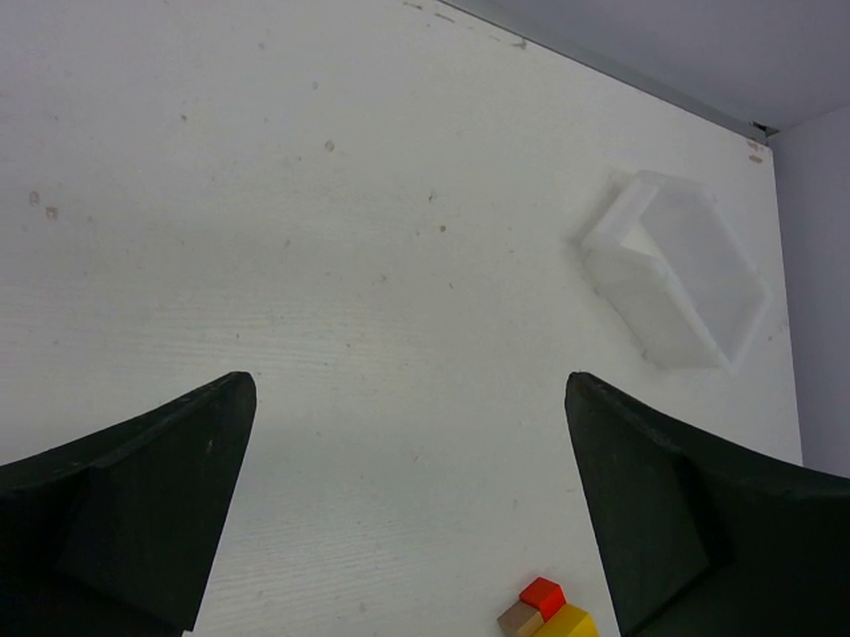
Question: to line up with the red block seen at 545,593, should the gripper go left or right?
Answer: Right

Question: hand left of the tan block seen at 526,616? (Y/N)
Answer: Y

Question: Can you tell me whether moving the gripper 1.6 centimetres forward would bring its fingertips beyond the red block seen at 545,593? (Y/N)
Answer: N

